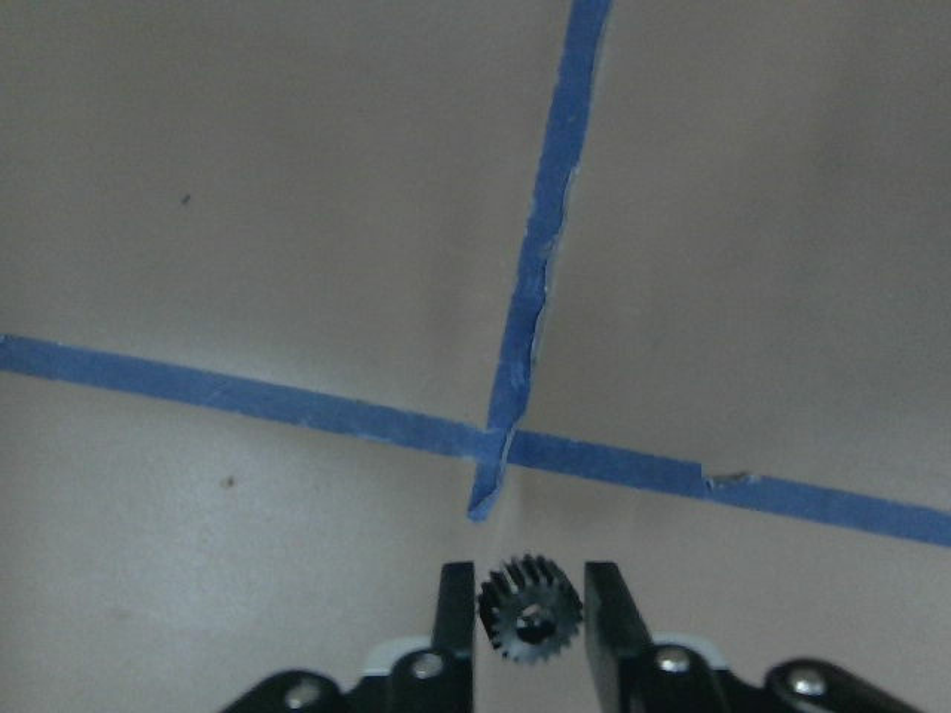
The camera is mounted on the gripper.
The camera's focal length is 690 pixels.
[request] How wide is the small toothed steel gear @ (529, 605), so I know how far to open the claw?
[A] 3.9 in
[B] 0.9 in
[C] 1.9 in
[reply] B
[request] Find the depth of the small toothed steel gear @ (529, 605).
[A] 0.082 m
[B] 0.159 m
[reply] B
